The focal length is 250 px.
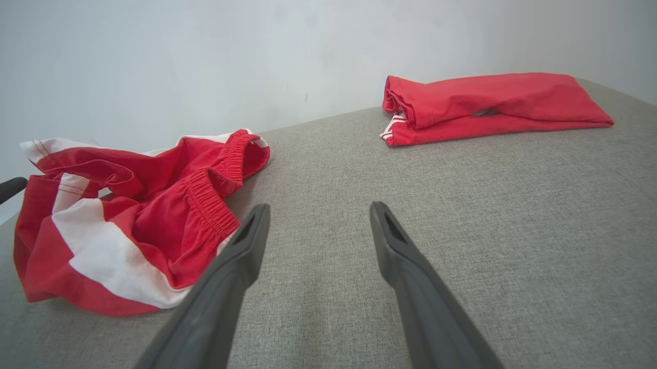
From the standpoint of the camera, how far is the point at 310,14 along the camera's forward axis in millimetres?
464

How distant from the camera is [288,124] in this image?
0.587 metres

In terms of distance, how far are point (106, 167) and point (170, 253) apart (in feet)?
0.465

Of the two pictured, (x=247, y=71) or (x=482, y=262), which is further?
(x=247, y=71)

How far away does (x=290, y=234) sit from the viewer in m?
0.204

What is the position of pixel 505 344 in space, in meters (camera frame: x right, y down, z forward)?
(0.090, 0.081, 0.122)

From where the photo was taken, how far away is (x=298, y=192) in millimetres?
242

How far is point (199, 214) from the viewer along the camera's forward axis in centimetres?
18.5

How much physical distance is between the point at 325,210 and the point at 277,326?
95mm

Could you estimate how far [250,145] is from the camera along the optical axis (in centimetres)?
28.4

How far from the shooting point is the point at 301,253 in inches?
7.41

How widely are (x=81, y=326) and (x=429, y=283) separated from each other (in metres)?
0.260

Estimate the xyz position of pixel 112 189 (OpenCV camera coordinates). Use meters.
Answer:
(-0.213, 0.006, 0.243)

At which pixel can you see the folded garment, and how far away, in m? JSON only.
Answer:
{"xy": [487, 103], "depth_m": 0.240}

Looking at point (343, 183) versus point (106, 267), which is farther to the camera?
point (343, 183)

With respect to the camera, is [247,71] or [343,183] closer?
[343,183]

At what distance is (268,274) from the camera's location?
181 mm

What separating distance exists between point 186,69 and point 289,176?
429 mm
